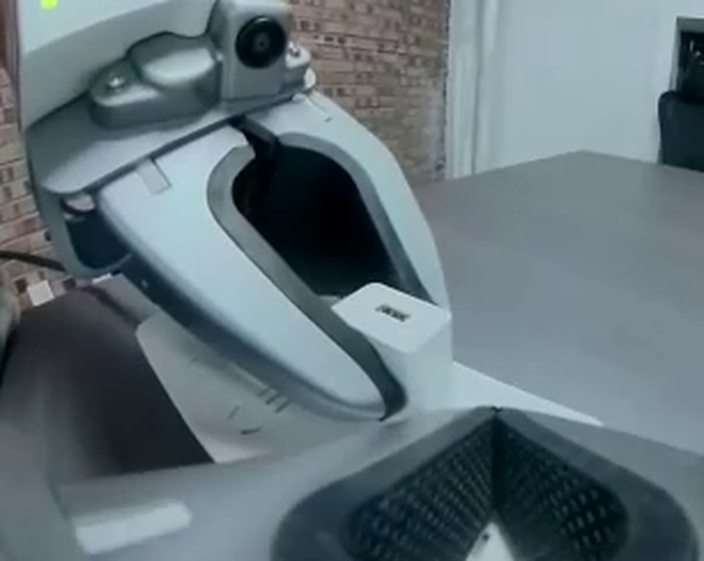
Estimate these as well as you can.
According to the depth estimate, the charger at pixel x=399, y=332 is 0.102 meters from the camera.
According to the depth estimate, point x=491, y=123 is 1.551 meters from the camera.
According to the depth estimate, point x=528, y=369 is 0.165 meters from the camera.
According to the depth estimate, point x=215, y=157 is 0.109 meters from the camera.
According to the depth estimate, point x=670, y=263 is 0.220 meters from the camera.
